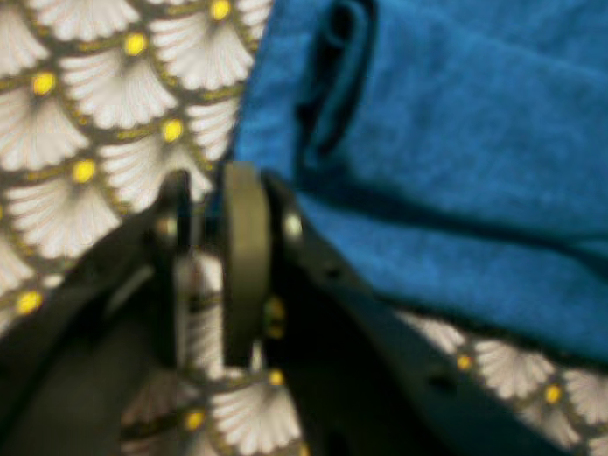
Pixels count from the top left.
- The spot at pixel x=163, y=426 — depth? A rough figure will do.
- approx. 0.14 m
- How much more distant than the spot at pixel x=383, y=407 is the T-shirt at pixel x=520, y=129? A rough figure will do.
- approx. 0.10 m
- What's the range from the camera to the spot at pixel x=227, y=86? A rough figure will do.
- approx. 0.14 m
